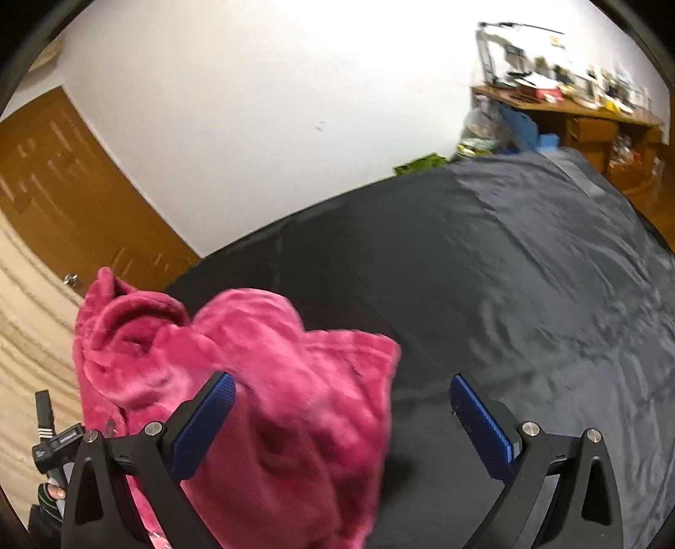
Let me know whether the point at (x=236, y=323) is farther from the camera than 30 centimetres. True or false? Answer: false
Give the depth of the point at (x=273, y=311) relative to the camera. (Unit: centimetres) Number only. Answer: 22.8
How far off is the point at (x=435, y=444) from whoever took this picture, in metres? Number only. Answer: 0.172
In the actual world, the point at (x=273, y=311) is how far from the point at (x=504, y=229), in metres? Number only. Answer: 0.278
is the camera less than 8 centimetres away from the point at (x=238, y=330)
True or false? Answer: false
